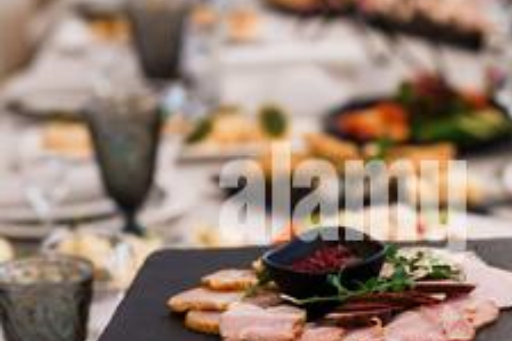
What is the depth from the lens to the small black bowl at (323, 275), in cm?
153.0
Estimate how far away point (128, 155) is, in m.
2.233
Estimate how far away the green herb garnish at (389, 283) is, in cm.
153.2
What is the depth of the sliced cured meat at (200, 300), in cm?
152.3
